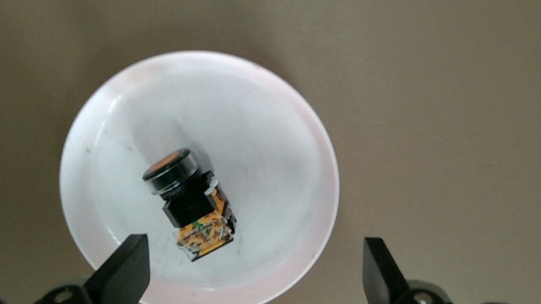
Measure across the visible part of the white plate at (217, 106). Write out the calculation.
Physical span ≈ 18.5 cm
Edge pixels: (88, 99), (312, 265)
Apparent span = √((312 - 88)² + (265 - 99)²) = 279 px
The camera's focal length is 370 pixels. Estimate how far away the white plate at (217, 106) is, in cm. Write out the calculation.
Depth = focal length × physical span / apparent span = 370 × 18.5 / 279 = 24.5 cm
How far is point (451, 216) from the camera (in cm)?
27.1
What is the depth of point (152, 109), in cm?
24.5
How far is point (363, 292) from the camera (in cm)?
27.8
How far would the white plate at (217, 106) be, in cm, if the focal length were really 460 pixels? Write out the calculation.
Depth = focal length × physical span / apparent span = 460 × 18.5 / 279 = 30.5 cm
